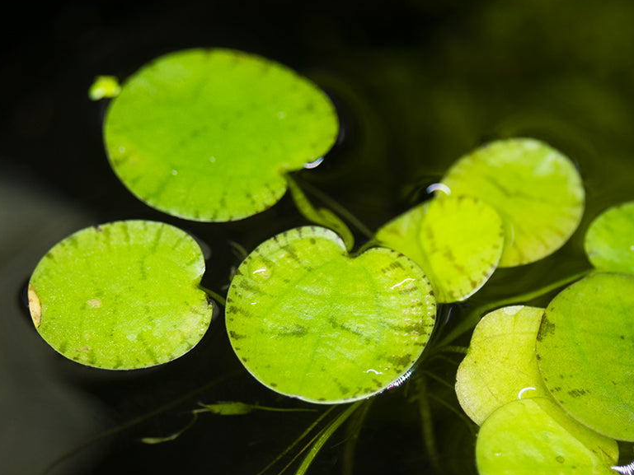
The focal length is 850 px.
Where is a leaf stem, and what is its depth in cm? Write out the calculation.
Location: (503, 303)
Opposite edges: (439, 342), (593, 268)
Span in the image = sqrt((593 - 439)^2 + (342 - 268)^2) = 171 px
Physical span ≈ 1.8 cm
Distance = focal length * physical span / span in the image = 850 * 1.8 / 171 = 8.9 cm
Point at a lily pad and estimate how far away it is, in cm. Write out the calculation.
Location: (216, 132)
Opposite edges: (105, 143), (336, 120)
Span in the image = sqrt((336 - 105)^2 + (143 - 120)^2) = 232 px
Physical span ≈ 2.7 cm
Distance = focal length * physical span / span in the image = 850 * 2.7 / 232 = 9.9 cm
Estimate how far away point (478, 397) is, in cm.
8.4
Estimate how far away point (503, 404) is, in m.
0.083
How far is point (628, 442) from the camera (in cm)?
8.3
